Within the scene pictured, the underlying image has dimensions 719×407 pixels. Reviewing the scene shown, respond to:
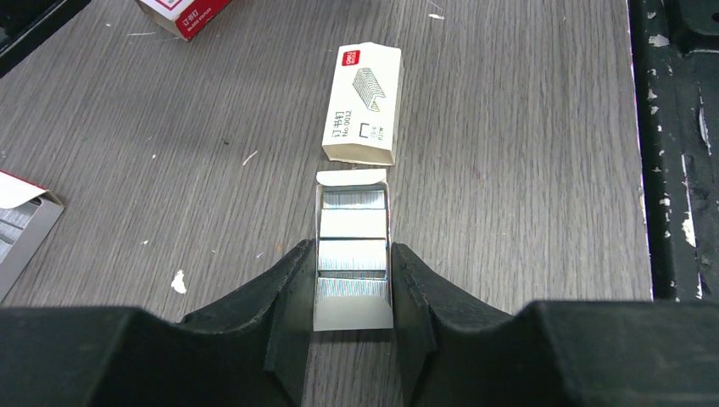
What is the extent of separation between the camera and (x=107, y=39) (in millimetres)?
214

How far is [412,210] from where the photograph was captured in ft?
0.525

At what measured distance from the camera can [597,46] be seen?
180mm

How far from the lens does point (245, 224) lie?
165 mm

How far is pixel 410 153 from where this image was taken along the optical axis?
170 mm

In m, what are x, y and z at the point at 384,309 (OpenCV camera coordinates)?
(0.009, 0.038, 0.134)

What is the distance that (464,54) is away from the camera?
0.186 m

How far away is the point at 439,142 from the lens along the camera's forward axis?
0.170m

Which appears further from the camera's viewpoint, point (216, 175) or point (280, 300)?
point (216, 175)

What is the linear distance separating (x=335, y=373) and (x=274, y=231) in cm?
6.4

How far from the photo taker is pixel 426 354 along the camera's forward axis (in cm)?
7.0

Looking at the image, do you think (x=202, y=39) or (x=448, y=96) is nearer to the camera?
(x=448, y=96)

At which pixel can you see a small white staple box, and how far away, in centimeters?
[363,103], 15.9 centimeters

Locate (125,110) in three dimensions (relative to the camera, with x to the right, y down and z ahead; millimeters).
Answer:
(-126, -51, 195)

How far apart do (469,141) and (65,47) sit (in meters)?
0.239

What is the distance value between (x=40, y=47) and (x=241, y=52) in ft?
0.419

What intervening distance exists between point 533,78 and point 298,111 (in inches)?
4.58

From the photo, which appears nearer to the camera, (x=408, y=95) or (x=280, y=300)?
(x=280, y=300)
